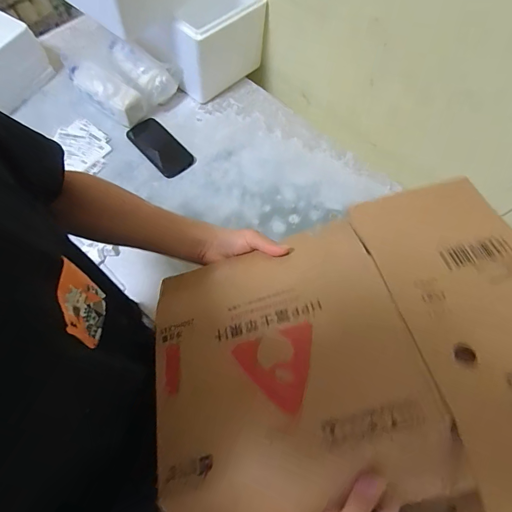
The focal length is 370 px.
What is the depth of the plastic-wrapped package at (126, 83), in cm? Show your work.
Edges: (65, 54), (142, 119)
True span ≈ 24.5 cm
Span in the image = √((142 - 65)² + (119 - 54)²) = 101 px
Depth = focal length · true span / span in the image = 370 · 24.5 / 101 = 89.8 cm
